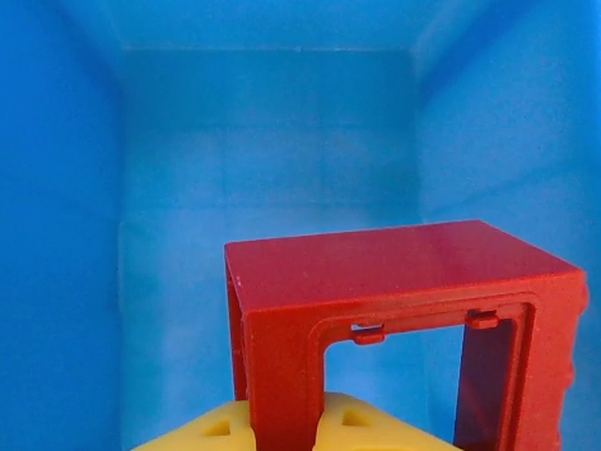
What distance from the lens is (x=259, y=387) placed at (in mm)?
79

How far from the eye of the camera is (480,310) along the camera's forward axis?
0.279 feet

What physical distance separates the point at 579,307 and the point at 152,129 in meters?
0.169

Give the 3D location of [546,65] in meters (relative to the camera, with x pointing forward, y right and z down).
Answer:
(0.129, 0.062, -0.040)

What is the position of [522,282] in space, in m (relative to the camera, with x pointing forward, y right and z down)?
(0.085, 0.037, 0.010)

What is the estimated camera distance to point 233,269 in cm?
9.0

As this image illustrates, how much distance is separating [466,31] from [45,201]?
14.3 centimetres

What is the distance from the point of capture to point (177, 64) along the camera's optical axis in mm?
208

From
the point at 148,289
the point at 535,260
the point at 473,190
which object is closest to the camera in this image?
the point at 535,260

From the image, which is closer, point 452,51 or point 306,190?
point 452,51

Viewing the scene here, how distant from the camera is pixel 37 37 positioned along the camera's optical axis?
127 mm

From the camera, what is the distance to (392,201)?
21.0 centimetres

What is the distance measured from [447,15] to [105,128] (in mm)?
129

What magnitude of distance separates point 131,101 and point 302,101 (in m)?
0.071

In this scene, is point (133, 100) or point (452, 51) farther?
point (133, 100)

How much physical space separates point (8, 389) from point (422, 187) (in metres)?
0.164

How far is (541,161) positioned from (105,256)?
0.476 feet

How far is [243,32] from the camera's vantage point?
197mm

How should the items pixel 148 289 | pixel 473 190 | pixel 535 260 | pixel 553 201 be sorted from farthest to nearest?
pixel 148 289, pixel 473 190, pixel 553 201, pixel 535 260

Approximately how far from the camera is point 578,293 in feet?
0.287

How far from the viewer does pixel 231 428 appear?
79 millimetres

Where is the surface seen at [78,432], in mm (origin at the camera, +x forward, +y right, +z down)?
(147, -68, 63)
